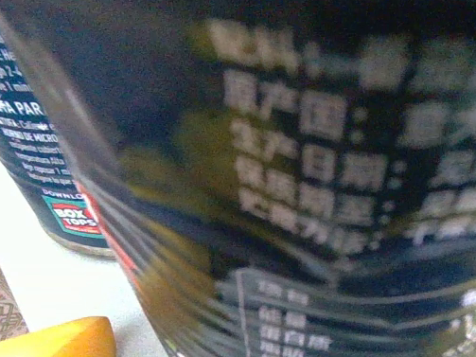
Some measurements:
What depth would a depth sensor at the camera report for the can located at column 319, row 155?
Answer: 3.6 centimetres
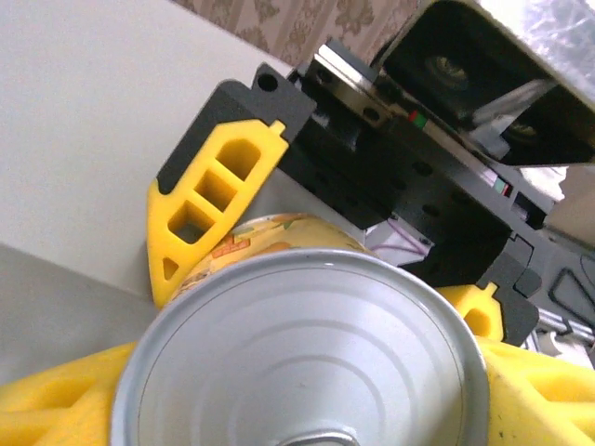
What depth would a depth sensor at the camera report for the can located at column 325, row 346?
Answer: 6.7 centimetres
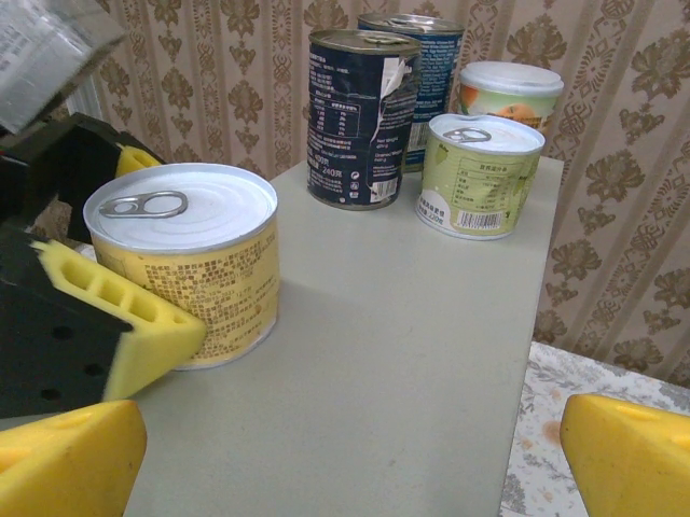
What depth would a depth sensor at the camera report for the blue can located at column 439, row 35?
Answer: 30.3 centimetres
